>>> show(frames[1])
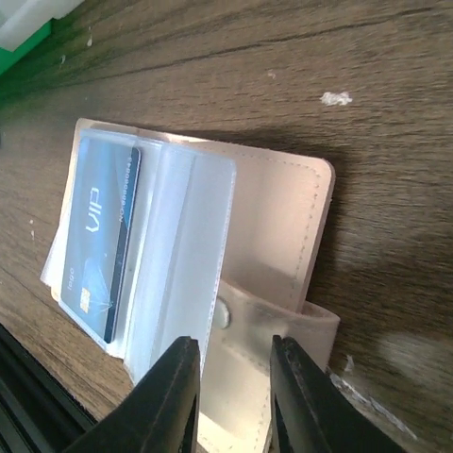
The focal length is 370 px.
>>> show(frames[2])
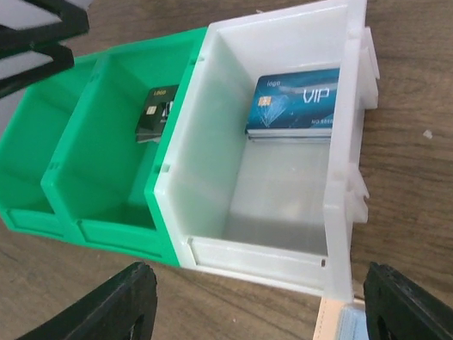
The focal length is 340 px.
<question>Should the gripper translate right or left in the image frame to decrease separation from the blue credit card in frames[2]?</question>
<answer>right</answer>
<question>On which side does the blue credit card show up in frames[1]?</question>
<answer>left</answer>
